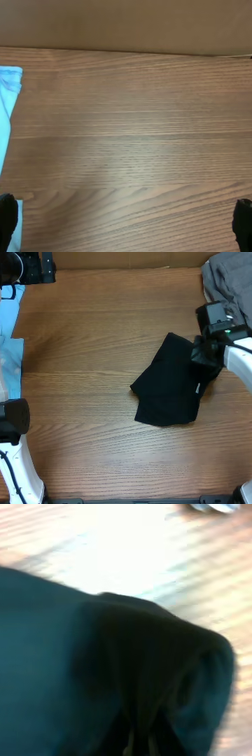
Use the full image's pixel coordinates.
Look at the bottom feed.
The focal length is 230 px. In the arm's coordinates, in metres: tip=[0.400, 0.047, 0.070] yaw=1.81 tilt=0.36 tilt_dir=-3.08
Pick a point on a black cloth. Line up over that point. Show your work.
Black cloth: pixel (58, 644)
Going straight down, the gripper lands at: (133, 667)
Error right in the image ≈ -0.055 m
Error up in the image ≈ 0.019 m
Image right, in the arm's axes = (cos(yaw), sin(yaw)) = (cos(1.81), sin(1.81)) = (-0.237, 0.972)
Image up, in the arm's axes = (-sin(yaw), cos(yaw)) = (-0.972, -0.237)
Move = error right · image right + error up · image up = -0.055 · (-0.237, 0.972) + 0.019 · (-0.972, -0.237) = (-0.005, -0.058) m
Target = tip + move = (0.400, 0.047) + (-0.005, -0.058) = (0.395, -0.011) m
Length of the move = √((-0.005)² + (-0.058)²) = 0.058 m
Lined up to begin with (within 0.02 m)? 0.058 ≥ 0.02, so no
